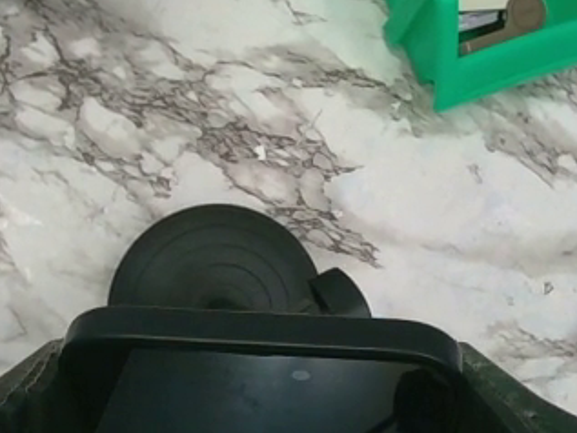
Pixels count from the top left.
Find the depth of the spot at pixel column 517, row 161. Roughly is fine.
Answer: 43cm.
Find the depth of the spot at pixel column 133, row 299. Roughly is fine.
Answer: 36cm.
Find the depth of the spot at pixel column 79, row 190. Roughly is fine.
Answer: 38cm.
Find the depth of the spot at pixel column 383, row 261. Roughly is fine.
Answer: 40cm.
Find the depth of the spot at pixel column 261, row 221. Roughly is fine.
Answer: 38cm.
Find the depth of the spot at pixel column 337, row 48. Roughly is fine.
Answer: 42cm.
